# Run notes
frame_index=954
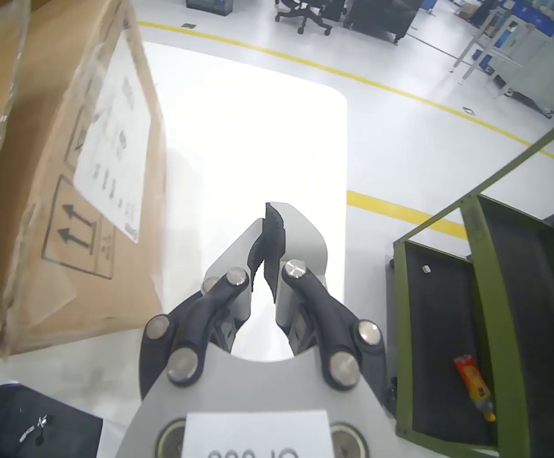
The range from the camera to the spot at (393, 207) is one hundred twenty-three centimetres.
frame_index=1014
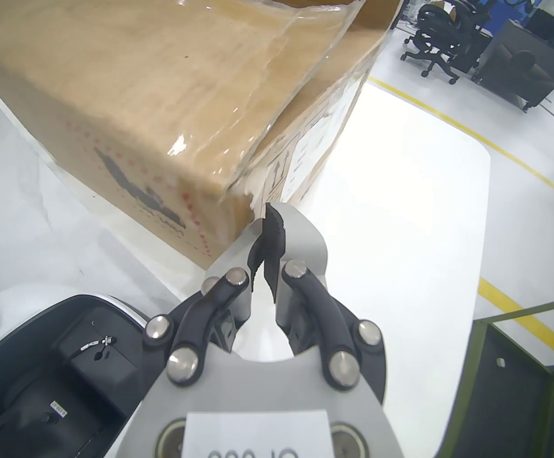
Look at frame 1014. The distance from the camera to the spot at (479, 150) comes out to forty-three centimetres.
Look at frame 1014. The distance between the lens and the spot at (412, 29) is three hundred eighteen centimetres.
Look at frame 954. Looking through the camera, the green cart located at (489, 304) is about fifty centimetres away.
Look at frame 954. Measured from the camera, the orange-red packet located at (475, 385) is sixty-eight centimetres away.
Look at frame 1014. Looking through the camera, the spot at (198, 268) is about twenty-two centimetres away.
